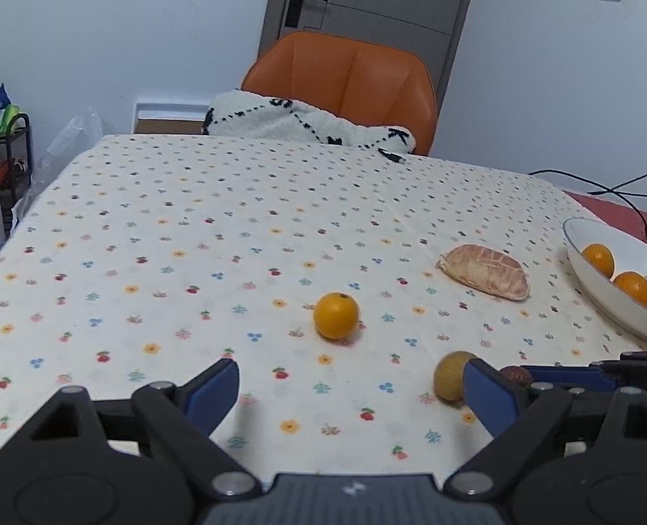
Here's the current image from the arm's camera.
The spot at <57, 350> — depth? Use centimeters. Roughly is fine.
17 centimeters
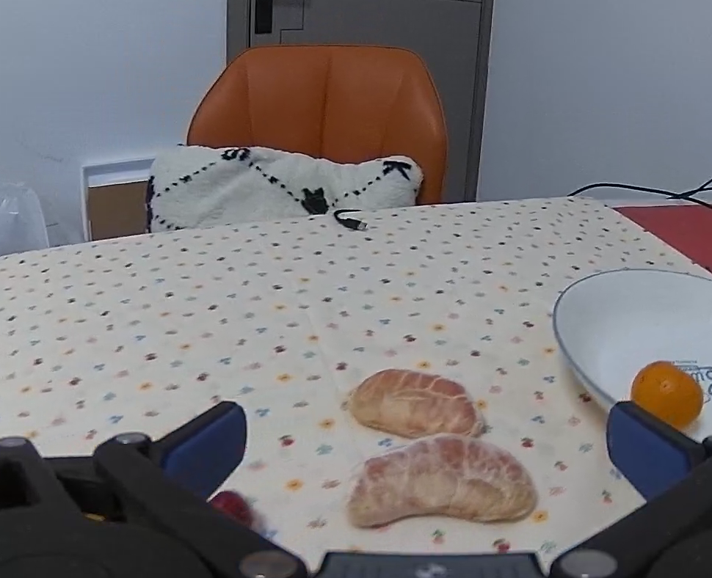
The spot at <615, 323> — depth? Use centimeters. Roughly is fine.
36 centimeters
